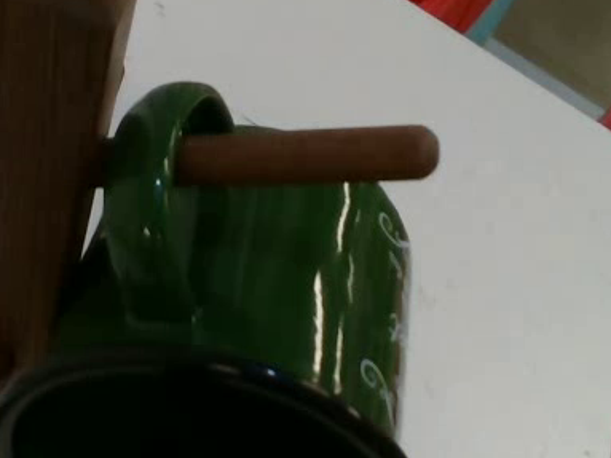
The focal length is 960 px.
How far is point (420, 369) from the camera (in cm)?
50.5
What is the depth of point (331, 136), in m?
0.165
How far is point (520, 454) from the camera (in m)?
0.492
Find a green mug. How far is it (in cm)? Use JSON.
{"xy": [187, 326], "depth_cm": 17.7}
